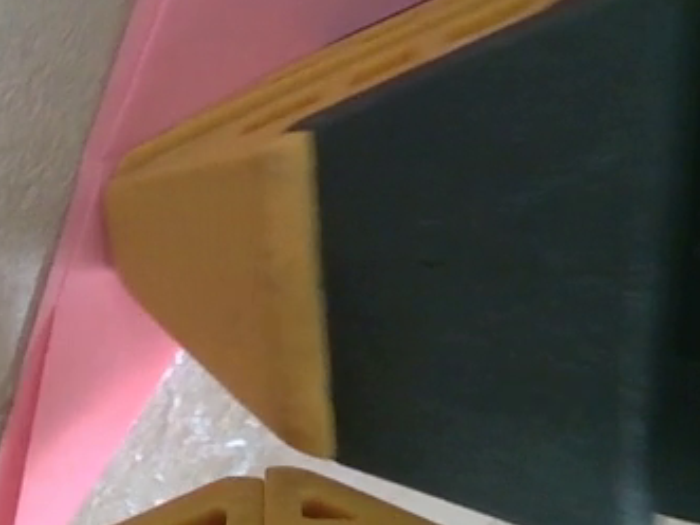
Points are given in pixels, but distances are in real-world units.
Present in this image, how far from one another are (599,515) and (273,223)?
0.044m

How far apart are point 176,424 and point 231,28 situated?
0.194 feet

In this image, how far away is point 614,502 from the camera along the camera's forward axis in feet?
0.285

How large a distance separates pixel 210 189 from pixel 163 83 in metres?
0.031

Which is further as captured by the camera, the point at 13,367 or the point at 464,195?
the point at 13,367

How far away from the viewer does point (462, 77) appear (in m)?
0.072

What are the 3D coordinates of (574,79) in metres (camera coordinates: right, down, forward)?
(0.019, -0.015, 0.071)

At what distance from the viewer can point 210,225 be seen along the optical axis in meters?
0.086

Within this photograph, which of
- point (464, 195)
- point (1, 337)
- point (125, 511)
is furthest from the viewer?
point (125, 511)

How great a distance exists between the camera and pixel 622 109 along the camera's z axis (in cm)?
7.2

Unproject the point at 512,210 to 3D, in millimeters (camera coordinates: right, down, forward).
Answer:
(14, -5, 76)

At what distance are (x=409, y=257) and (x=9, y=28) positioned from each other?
54 mm

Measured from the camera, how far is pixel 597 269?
3.04 inches

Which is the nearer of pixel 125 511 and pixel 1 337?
pixel 1 337

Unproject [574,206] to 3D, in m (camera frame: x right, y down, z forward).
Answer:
(0.020, -0.005, 0.075)

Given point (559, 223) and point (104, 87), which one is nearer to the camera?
point (559, 223)

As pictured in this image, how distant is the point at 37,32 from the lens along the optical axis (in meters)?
0.093

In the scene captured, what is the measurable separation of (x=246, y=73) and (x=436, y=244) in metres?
0.053

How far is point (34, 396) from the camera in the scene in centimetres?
10.5

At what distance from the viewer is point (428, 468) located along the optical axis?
0.288ft

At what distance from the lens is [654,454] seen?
8.7 cm

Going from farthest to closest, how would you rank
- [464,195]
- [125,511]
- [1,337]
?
[125,511], [1,337], [464,195]
